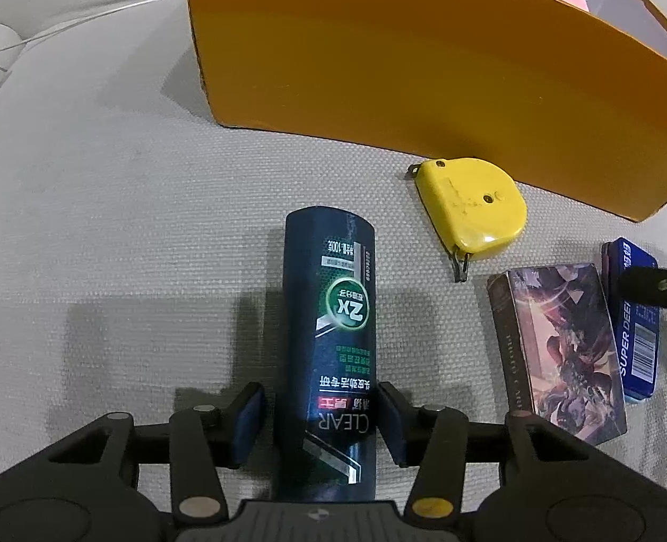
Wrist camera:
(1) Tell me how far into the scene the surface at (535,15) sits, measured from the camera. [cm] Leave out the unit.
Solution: 12.1
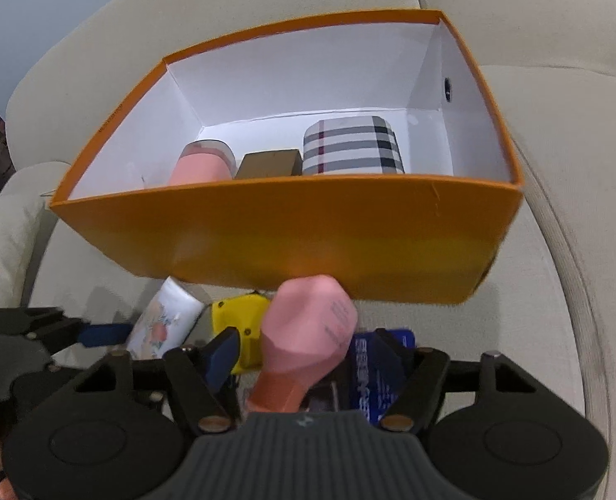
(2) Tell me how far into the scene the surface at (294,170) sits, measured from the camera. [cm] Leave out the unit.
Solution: 19.8
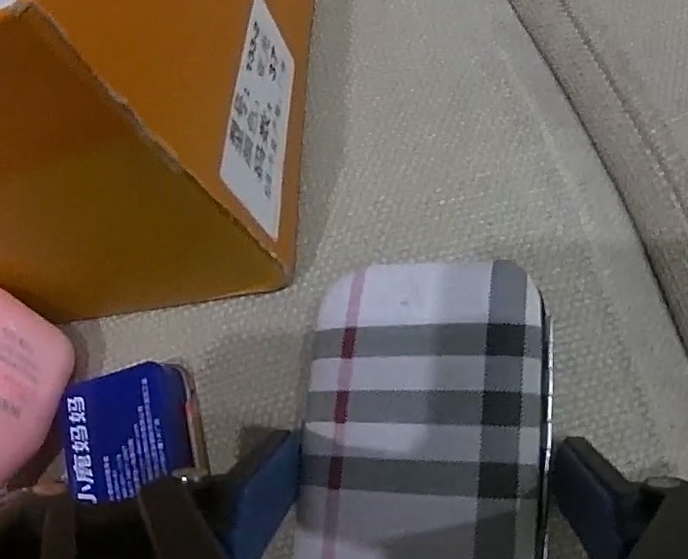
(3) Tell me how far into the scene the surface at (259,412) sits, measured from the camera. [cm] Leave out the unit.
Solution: 17.7
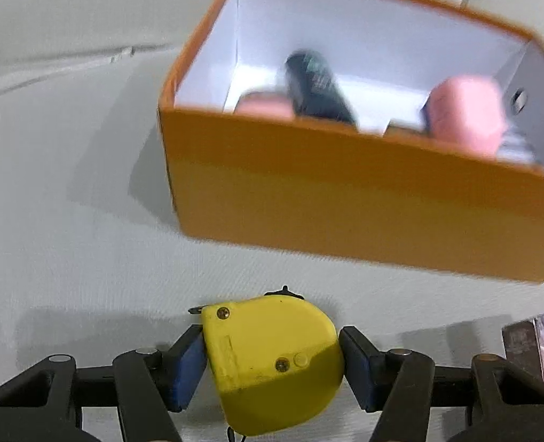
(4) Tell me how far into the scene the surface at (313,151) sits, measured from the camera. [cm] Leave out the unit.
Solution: 19.3
